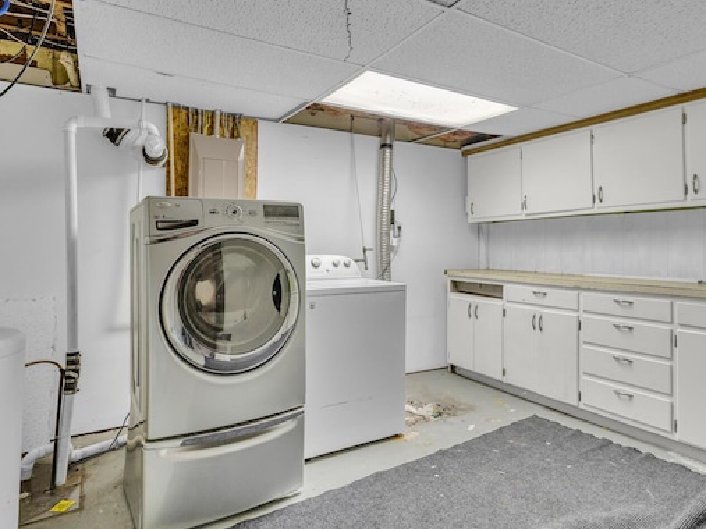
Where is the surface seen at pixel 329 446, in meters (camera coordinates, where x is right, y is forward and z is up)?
(-0.14, 2.52, -1.06)

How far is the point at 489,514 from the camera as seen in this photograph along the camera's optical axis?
198cm

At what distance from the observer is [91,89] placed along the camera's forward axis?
2488 millimetres

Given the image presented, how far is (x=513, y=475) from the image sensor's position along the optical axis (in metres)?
2.30

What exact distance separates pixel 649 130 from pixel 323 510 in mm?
3043

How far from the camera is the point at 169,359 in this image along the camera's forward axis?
1798 mm

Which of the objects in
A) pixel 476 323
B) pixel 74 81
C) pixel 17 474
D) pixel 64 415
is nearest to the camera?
pixel 17 474

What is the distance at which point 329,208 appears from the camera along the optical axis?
141 inches

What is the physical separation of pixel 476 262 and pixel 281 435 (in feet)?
9.89

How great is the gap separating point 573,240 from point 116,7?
3502 millimetres

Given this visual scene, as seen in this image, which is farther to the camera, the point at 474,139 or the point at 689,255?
the point at 474,139

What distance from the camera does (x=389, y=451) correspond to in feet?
8.48

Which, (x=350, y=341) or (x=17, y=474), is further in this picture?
(x=350, y=341)

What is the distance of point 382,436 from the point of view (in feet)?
8.85

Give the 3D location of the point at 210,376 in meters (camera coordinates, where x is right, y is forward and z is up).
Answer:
(-0.62, 1.89, -0.49)

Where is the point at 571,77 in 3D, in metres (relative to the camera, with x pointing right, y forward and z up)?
(1.24, 2.45, 1.06)

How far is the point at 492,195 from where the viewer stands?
402cm

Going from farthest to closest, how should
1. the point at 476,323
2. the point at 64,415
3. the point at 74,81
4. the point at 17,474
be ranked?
the point at 476,323 > the point at 74,81 > the point at 64,415 > the point at 17,474

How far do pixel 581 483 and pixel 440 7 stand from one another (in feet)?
7.72

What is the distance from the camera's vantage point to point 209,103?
2.93 meters

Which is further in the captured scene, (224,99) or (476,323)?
(476,323)

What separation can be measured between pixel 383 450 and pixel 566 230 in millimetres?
2433

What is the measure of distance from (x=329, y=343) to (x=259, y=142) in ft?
5.45
